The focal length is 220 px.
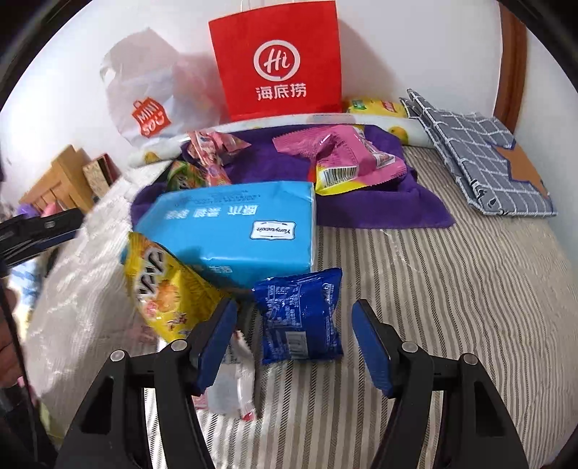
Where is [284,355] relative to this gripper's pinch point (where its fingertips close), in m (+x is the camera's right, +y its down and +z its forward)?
(-0.007, 0.033, 0.001)

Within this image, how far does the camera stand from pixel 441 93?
13.95 inches

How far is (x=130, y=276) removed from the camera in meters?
0.110

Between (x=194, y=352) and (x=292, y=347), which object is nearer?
(x=194, y=352)

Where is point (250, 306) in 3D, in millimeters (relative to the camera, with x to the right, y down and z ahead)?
(-33, 46, 165)

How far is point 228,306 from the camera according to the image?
102 millimetres

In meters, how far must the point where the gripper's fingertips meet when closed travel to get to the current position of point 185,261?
0.076

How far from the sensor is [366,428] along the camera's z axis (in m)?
0.099

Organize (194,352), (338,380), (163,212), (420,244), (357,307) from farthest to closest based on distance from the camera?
(420,244)
(163,212)
(338,380)
(357,307)
(194,352)

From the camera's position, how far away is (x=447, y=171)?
0.280m

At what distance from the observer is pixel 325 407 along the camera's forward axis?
11.3 centimetres

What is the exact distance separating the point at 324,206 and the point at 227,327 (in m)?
0.141

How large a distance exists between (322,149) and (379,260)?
0.113 meters

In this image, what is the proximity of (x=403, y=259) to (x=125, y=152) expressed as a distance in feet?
2.763

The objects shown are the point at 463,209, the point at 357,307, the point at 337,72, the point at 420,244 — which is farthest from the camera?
the point at 337,72

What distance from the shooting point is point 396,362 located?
6.4cm

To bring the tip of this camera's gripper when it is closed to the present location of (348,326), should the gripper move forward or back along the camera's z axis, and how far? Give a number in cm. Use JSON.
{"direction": "forward", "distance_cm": 2.0}

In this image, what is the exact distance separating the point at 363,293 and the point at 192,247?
130 mm

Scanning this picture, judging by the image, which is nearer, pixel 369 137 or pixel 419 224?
pixel 419 224

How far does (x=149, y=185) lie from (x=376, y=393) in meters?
0.337

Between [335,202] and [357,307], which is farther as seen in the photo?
[335,202]

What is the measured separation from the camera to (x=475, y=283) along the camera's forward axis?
0.154 m

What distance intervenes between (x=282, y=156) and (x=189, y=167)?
0.451 ft

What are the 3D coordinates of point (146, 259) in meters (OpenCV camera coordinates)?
(-0.083, 0.008, 0.106)

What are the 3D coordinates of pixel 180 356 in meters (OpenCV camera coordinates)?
(-0.040, 0.039, 0.064)

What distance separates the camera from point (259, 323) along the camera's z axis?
0.156 metres

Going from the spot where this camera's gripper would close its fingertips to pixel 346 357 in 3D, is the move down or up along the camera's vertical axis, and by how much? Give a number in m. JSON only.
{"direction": "down", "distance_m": 0.038}
